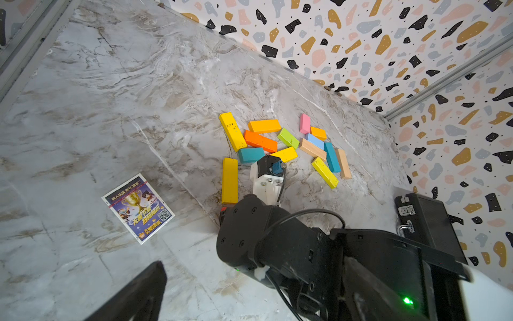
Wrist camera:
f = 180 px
1. how far away is the long yellow bar from the camera in this shot
[centimetres]
37 cm
2. How long is the printed card in actual size? [centimetres]
9 cm
3. Checking: how far is the printed card seen at column 137, row 208 from the long yellow bar seen at column 230, row 180? [centimetres]
16 cm
